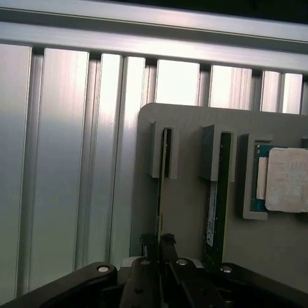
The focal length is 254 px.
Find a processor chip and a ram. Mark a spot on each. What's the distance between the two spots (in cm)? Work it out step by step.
Processor chip: pixel (294, 179), depth ≈ 16.9 cm
Ram: pixel (160, 189), depth ≈ 16.0 cm
Offset across the image ≈ 9.2 cm
Depth offset = 16.9 - 16.0 = 0.9 cm
Straight-line distance = √(offset across the image² + depth offset²) = √(9.2² + 0.9²) = 9.2 cm
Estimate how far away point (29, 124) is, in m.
0.18
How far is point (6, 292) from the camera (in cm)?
17.6
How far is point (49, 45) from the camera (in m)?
0.18
